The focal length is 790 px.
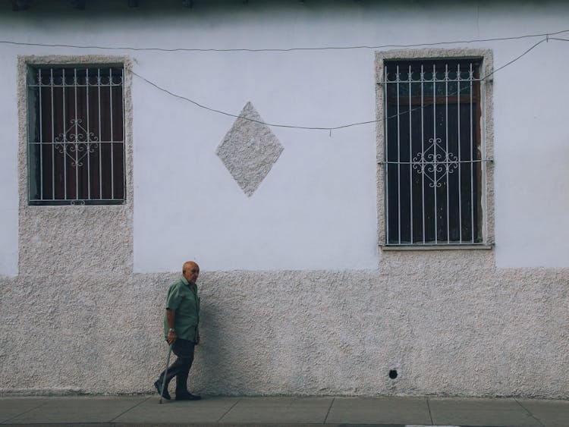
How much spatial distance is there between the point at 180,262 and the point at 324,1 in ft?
10.8

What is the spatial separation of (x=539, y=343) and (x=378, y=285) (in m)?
1.80

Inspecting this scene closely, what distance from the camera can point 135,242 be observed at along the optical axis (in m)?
8.75

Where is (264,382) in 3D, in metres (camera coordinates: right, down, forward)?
(-0.22, 1.84, 8.59)

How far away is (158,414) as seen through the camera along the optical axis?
7707 mm

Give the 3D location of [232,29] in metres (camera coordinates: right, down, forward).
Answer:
(-0.58, -2.04, 8.78)

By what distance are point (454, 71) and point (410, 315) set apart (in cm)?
275

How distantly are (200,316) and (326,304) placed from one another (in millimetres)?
1395

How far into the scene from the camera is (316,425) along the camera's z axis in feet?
23.5

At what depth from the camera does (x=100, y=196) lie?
354 inches

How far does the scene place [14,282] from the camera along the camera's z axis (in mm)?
8805

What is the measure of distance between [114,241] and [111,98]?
1.64 metres

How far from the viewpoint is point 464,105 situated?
879 cm

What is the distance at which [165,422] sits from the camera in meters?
7.29

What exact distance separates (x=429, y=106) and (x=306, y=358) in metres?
3.10

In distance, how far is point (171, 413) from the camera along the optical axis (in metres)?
7.73

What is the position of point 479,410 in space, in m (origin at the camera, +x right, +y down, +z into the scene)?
(1.92, 1.94, 7.76)

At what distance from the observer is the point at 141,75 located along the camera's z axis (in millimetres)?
8820
